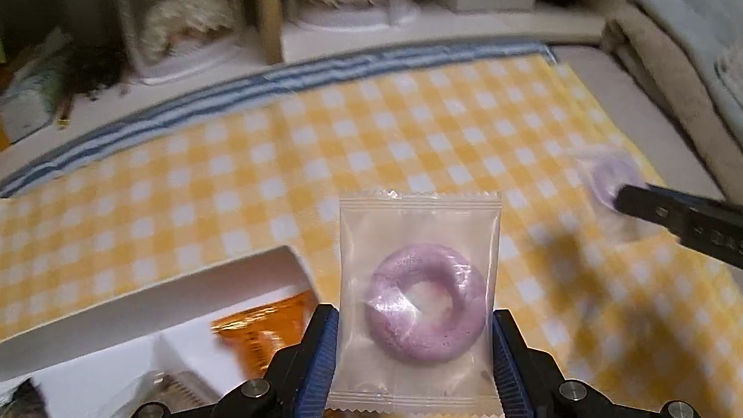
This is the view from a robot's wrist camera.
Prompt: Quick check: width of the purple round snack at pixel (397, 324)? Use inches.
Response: Approx. 1.5 in

